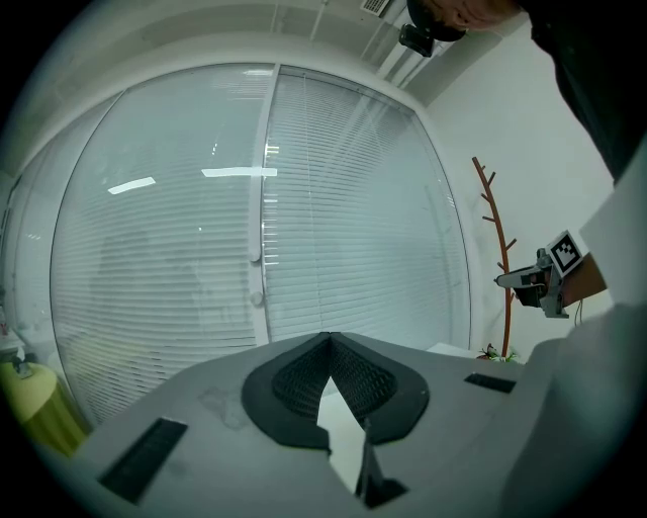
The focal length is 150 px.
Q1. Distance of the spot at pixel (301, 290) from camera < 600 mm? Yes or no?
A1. Yes

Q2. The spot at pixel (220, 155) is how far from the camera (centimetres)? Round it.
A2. Approx. 36 cm

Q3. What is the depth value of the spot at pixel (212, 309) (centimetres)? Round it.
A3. Approx. 32 cm

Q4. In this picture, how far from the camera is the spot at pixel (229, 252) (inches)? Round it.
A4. Approx. 14 in

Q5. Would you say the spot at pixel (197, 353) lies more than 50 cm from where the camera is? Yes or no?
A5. No

